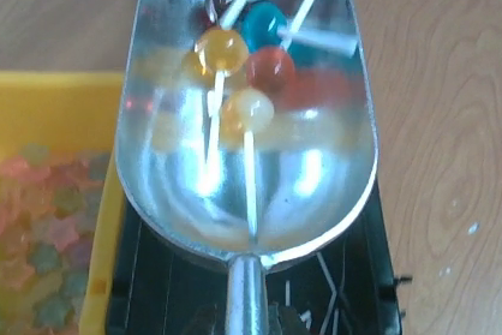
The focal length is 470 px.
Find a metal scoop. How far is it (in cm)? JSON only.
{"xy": [309, 169], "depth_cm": 10.9}
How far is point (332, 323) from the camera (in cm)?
25.7
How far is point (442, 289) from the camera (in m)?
0.271
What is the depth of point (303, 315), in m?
0.259
